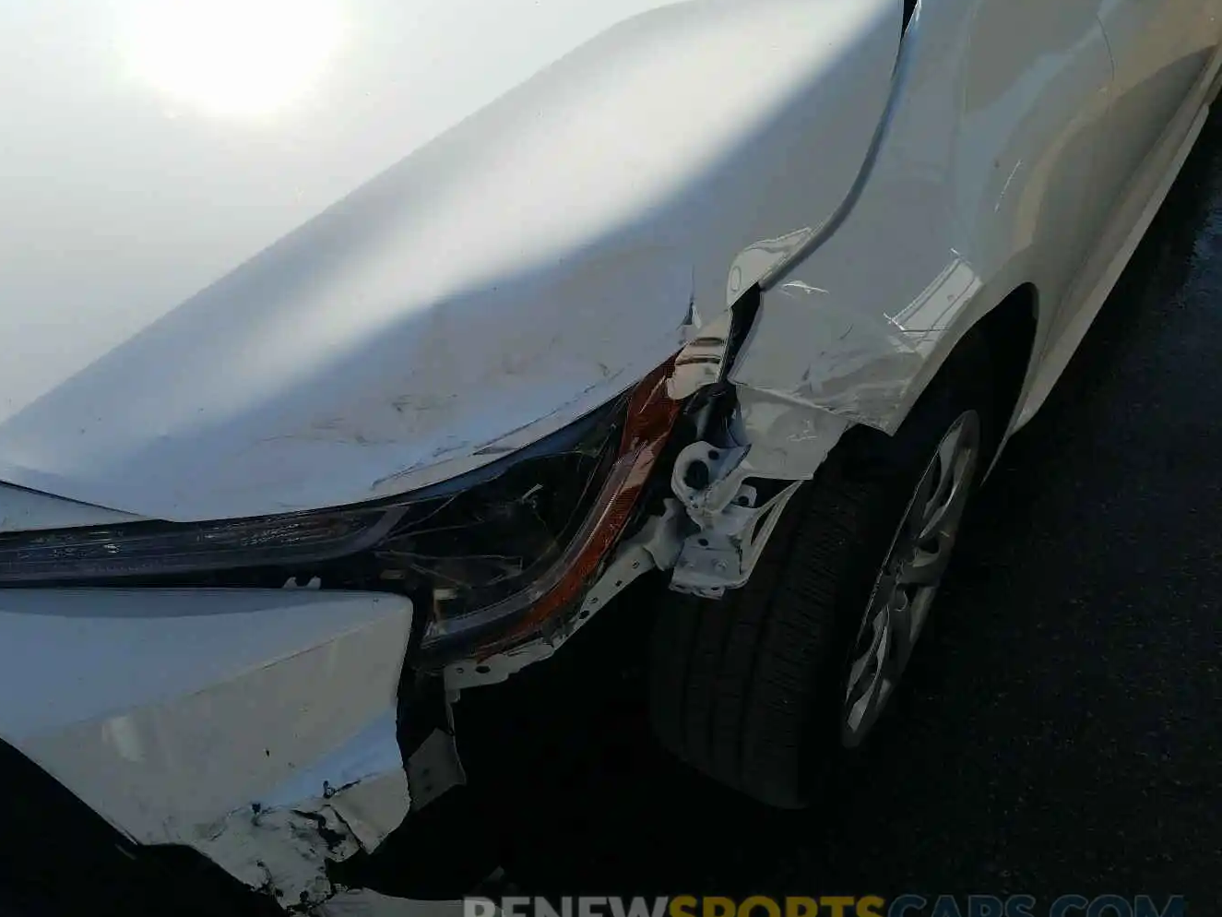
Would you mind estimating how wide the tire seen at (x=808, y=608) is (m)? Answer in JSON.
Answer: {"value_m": 0.19}
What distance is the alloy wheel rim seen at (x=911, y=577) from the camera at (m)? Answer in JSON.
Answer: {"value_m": 2.31}
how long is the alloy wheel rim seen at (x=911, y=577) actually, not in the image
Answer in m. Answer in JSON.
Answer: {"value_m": 0.43}
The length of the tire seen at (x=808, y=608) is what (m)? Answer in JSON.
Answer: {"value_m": 0.54}
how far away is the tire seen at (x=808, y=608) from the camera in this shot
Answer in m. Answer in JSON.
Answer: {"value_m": 1.98}
